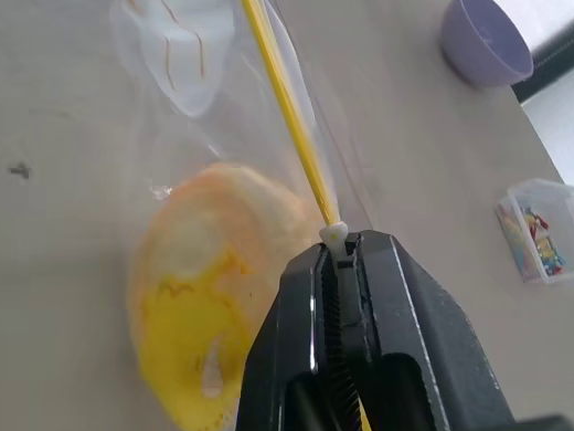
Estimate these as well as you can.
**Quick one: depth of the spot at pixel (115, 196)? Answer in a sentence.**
The spot at pixel (115, 196) sits about 20.7 cm away.

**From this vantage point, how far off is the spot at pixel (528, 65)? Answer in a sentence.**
I'd say 55.0 cm.

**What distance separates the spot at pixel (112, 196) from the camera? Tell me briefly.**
About 20.7 cm.

